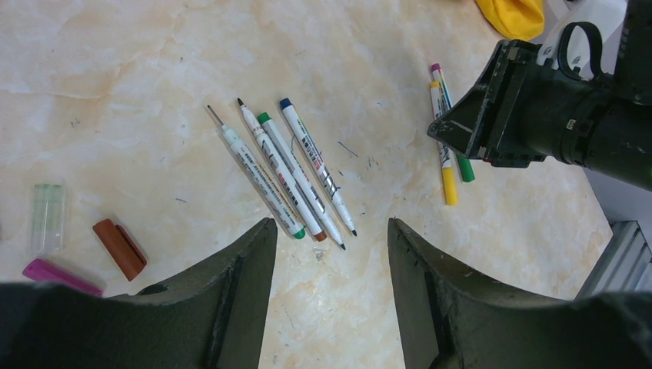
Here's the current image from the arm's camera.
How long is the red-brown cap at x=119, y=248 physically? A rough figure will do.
0.04 metres

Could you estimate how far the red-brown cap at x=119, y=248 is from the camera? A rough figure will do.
0.21 metres

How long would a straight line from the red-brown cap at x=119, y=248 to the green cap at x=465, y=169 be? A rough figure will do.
0.34 metres

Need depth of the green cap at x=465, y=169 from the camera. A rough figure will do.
0.38 metres

